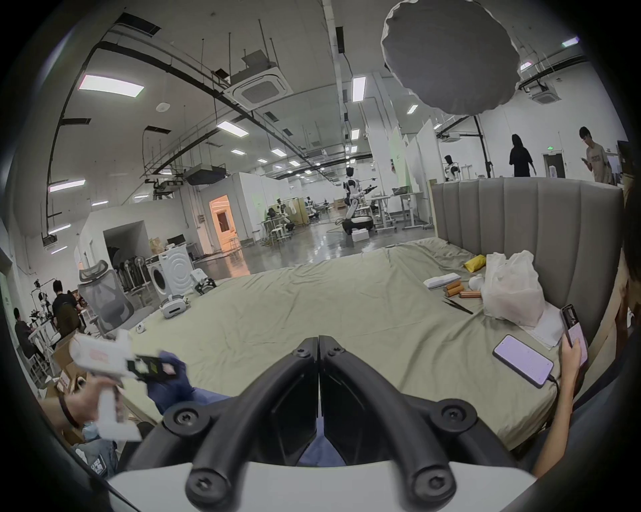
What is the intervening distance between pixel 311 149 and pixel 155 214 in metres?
7.037

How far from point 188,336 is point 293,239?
532.1cm

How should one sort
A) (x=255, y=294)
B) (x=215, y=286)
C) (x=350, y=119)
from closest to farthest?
(x=255, y=294), (x=215, y=286), (x=350, y=119)

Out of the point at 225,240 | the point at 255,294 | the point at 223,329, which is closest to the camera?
the point at 223,329

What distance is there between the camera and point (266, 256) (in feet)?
14.650

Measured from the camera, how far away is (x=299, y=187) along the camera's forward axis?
7453 mm

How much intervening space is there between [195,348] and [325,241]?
398.8 centimetres

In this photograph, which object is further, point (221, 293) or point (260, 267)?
point (260, 267)

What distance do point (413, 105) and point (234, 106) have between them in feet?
21.549

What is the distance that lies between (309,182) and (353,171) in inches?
141.40

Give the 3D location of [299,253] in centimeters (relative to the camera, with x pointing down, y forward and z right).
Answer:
(-6.3, 395.7, -43.4)

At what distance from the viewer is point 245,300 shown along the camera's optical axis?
91.8cm

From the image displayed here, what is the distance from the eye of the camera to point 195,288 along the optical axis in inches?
49.76

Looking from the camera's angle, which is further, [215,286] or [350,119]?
[350,119]

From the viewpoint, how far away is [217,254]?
677.5 cm

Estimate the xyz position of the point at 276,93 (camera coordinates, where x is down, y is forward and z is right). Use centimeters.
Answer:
(-316.7, 271.3, -86.0)

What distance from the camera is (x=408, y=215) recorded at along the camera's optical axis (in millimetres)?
4730

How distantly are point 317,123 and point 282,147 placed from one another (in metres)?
1.809

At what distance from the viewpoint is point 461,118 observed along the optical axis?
16.811ft

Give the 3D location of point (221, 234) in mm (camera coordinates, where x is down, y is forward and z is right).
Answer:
(-942, 7284, -4166)

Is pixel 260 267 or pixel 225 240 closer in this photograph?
pixel 260 267

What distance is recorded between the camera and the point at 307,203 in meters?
7.316

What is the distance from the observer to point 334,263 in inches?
45.53
